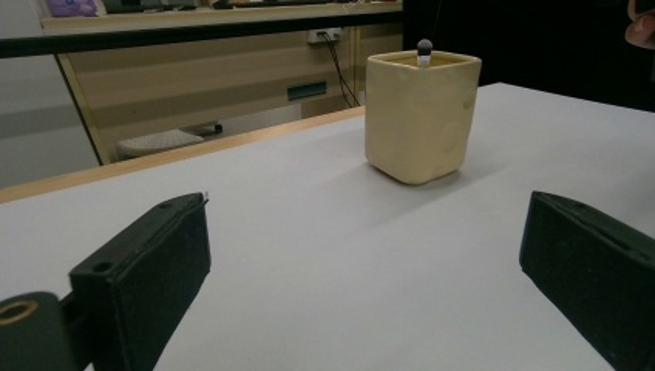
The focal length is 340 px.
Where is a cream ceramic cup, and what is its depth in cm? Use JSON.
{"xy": [419, 96], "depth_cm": 27.3}
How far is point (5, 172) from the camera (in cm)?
109.8
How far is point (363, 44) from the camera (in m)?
1.62
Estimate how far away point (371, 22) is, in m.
1.35
